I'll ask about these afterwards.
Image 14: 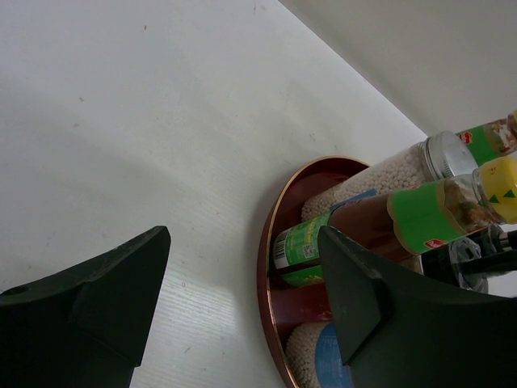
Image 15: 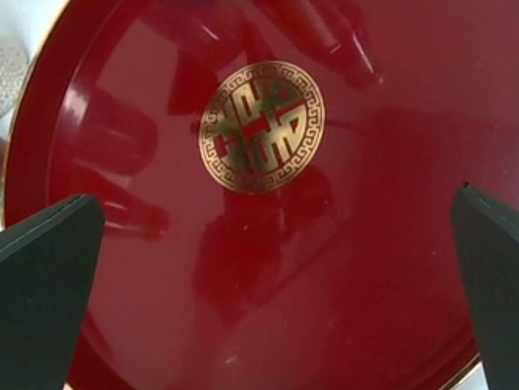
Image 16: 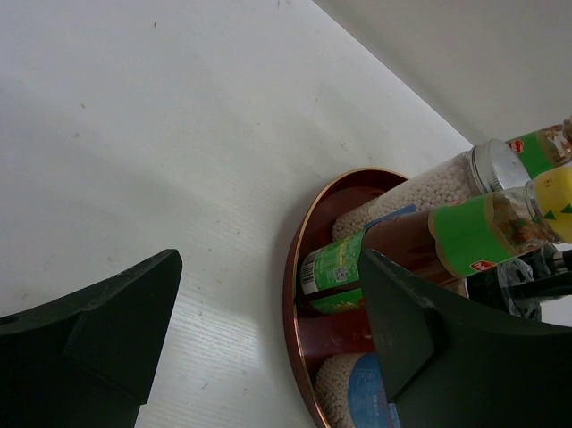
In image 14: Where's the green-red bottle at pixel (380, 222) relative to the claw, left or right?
right
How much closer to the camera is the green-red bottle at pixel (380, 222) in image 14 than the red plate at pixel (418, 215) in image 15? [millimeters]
71 mm
